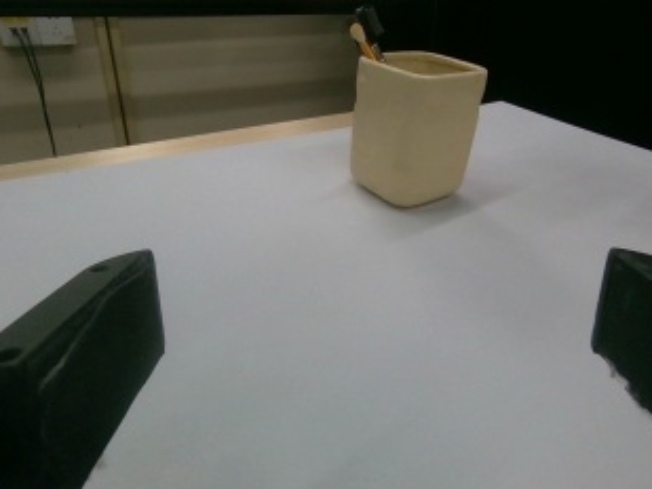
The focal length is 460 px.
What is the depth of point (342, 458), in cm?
19.1
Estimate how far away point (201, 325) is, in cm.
25.2
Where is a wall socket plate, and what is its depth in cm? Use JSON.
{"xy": [49, 30], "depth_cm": 120.4}
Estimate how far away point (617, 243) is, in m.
0.357
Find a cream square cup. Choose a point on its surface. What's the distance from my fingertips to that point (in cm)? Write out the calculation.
Where the fingertips would meet: at (371, 267), depth ~ 11.4 cm
Cream square cup: at (418, 93), depth ~ 32.6 cm
Forward = object depth - fingertip depth = 32.6 - 11.4 = 21.2 cm
Right of the fingertips ~ 5.2 cm
Down from the fingertips ~ -11.0 cm
Distance = sqrt(forward**2 + right**2 + down**2) = sqrt(21.2**2 + 5.2**2 + (-11.0)**2) = 24.4 cm
